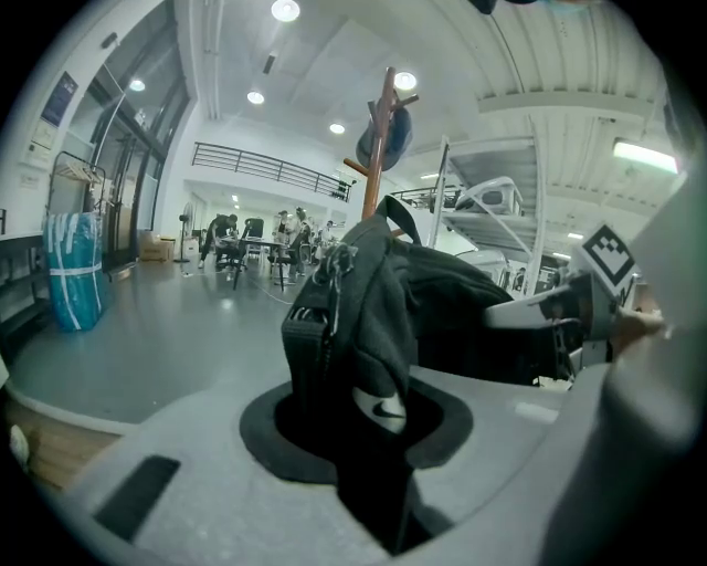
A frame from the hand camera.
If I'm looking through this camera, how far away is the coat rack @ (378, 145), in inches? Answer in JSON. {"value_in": 13.7}
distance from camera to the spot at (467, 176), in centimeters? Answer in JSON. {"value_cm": 101.5}
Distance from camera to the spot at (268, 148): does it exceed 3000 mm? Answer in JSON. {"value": true}
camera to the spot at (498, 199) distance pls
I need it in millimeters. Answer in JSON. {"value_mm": 643}
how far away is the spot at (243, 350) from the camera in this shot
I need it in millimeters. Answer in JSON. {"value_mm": 1136}
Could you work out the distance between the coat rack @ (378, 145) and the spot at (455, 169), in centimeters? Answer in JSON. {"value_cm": 104.1}
